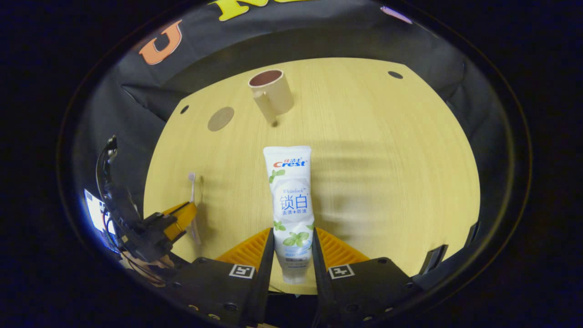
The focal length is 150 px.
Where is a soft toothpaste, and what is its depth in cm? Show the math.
Position in the image: (290, 200)
Edge pixels: (272, 215), (313, 213)
Span in the image = sqrt((313 - 272)**2 + (215 - 213)**2) = 41 px
True span ~ 3.6 cm
Depth = focal length * true span / span in the image = 150 * 3.6 / 41 = 13.2 cm
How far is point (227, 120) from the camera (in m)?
0.35
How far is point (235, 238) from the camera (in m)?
0.23
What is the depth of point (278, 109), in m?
0.30
